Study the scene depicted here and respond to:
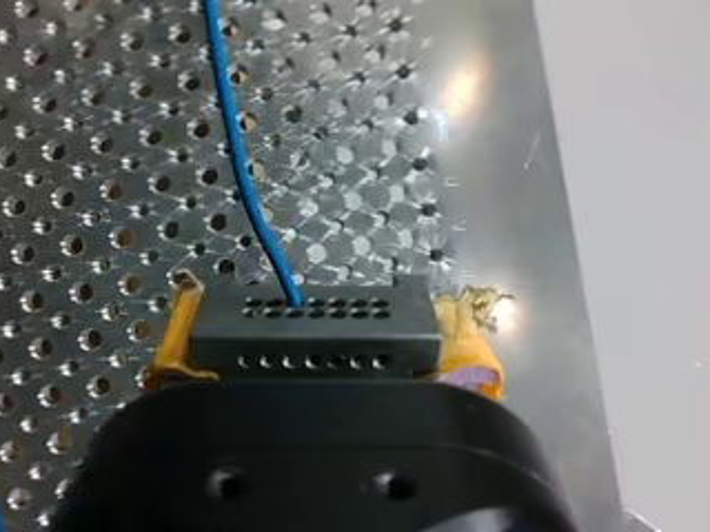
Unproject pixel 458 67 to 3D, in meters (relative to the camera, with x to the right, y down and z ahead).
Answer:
(0.045, -0.086, 0.294)

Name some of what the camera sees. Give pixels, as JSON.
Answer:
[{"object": "black connector", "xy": [311, 322]}, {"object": "blue cable", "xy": [240, 167]}]

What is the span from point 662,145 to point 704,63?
0.04 m

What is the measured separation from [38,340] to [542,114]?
0.24m

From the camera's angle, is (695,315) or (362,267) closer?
(362,267)

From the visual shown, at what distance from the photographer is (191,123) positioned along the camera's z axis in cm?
27.9

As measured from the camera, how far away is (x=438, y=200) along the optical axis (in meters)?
0.29

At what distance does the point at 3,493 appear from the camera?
0.27 metres

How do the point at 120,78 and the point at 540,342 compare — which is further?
the point at 540,342

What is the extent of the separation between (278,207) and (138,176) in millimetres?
60

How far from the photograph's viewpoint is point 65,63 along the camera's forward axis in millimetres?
272

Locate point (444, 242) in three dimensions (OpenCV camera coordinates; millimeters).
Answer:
(39, -10, 292)

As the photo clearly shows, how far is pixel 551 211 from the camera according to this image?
0.30 m

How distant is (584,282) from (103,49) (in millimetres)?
228

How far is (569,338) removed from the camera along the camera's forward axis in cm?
29.8

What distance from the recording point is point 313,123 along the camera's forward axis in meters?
0.28

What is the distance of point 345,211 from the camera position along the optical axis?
28.7 centimetres
